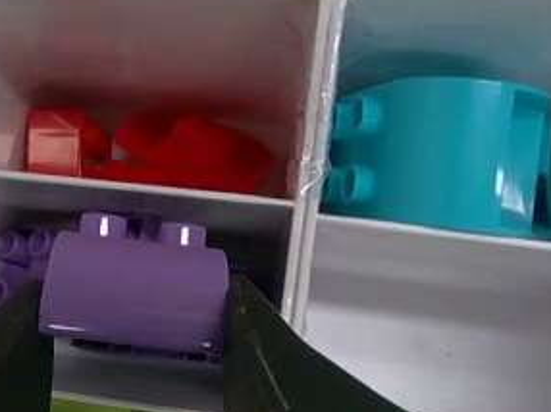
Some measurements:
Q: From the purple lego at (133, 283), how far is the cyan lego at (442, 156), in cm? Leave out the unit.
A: 7.4
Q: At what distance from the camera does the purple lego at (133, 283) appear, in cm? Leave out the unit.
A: 13.1
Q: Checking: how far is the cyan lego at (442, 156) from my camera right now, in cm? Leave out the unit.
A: 16.8
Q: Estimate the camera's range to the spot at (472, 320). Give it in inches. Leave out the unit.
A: 10.7
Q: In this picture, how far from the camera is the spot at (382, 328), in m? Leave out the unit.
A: 0.271
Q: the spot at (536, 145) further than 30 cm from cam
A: No.
